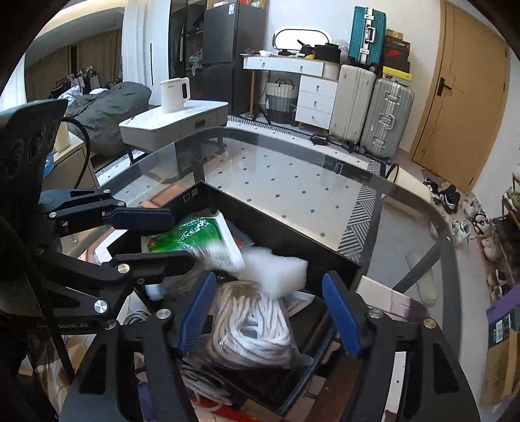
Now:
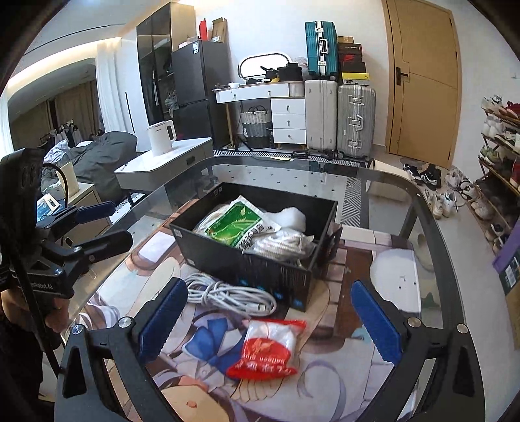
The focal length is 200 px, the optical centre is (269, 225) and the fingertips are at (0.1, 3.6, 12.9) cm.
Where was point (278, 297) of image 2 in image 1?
[235, 382]
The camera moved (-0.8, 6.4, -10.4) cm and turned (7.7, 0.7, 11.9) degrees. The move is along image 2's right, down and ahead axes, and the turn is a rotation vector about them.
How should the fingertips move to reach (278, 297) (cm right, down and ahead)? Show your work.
Same point in image 1: (235, 382)
Lens distortion: too large to triangulate
Depth ~ 20.2 cm
Right of the camera ~ 0.9 cm
Down from the camera ~ 7.6 cm
From the fingertips = (right, down, depth) - fingertips = (0.9, 7.6, 20.2) - (0.1, 3.6, 12.9) = (0.8, 4.0, 7.3) cm
Between the fingers? no
